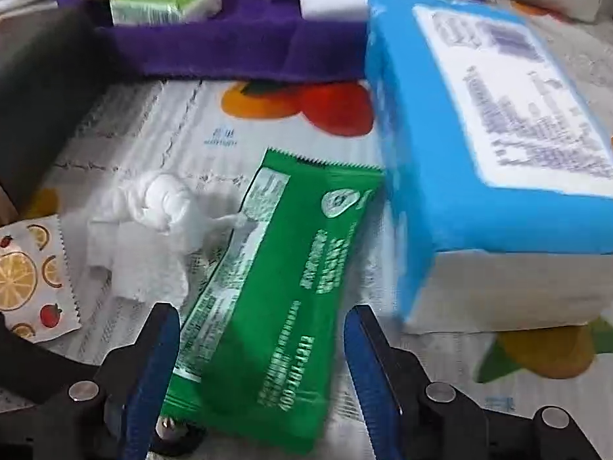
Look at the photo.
How wide does the hand have to open to take the green wet-wipe packet? 4.7 centimeters
Tell me how far into the scene the blue tissue pack sits, measured from the camera. 8.9 centimeters
Please tell me the depth of the purple towel at column 255, row 41 as seen from the camera. 20.9 centimeters
